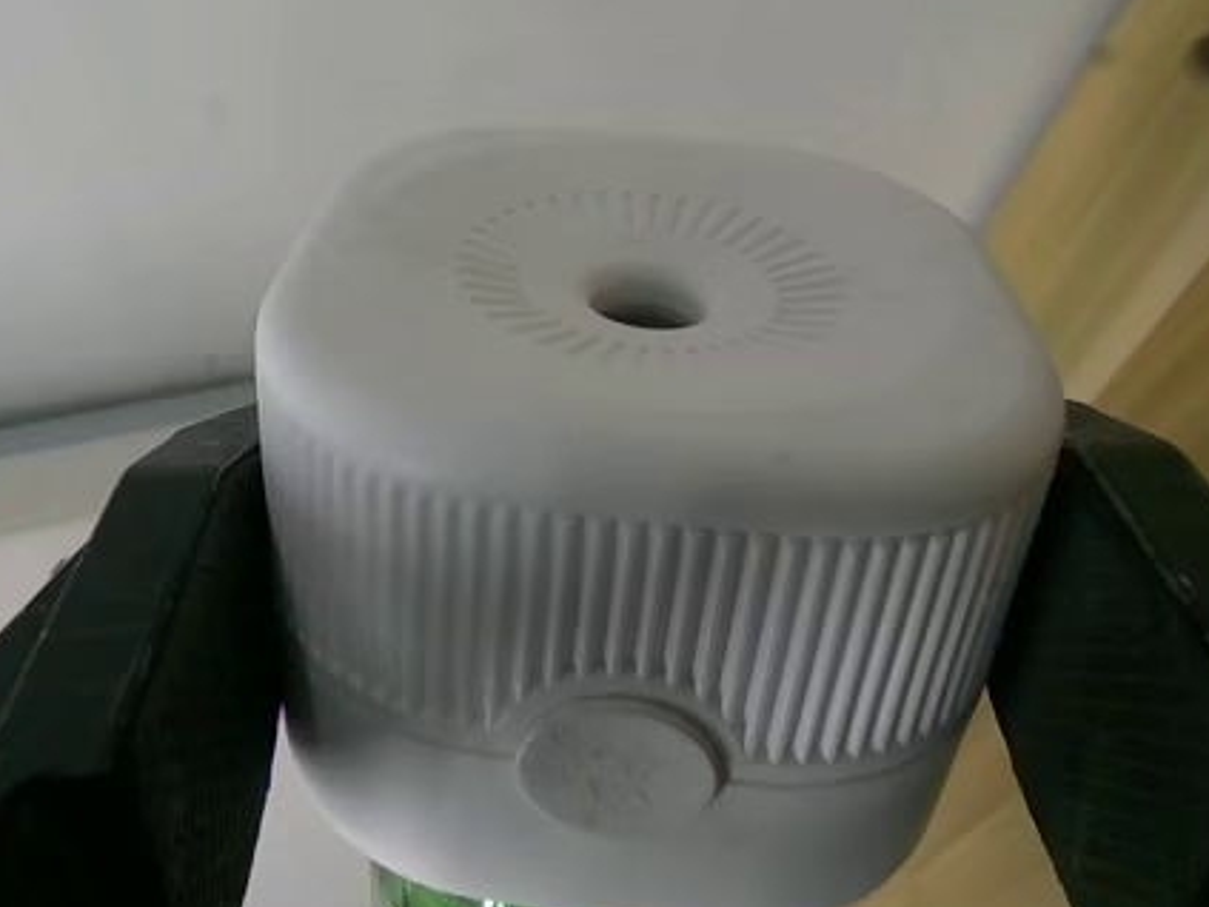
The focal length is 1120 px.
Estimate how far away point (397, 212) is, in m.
0.087
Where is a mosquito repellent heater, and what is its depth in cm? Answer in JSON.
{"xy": [648, 509], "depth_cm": 6.4}
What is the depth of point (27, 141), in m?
0.199
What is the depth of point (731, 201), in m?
0.094
